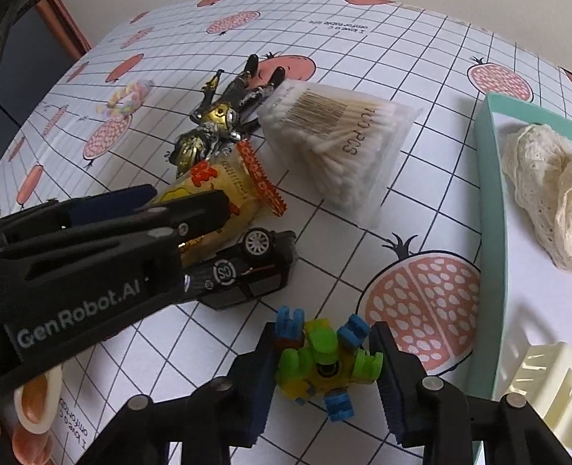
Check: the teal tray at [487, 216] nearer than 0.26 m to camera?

yes

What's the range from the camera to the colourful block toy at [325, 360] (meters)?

It's 0.089 m away.

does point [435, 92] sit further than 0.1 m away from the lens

yes

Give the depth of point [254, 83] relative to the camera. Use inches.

Maybe 8.4 in.

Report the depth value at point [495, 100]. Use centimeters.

Approximately 12.8 cm.

